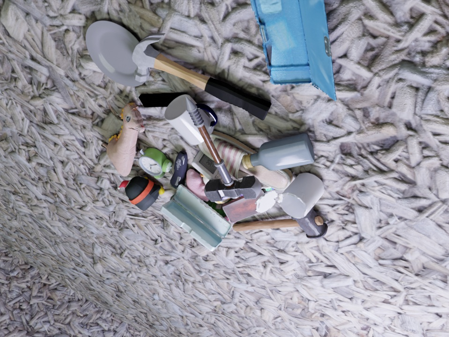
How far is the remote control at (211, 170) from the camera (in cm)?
116.1
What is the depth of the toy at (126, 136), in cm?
123.2
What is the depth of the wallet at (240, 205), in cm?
119.2
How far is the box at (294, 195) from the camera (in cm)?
103.3
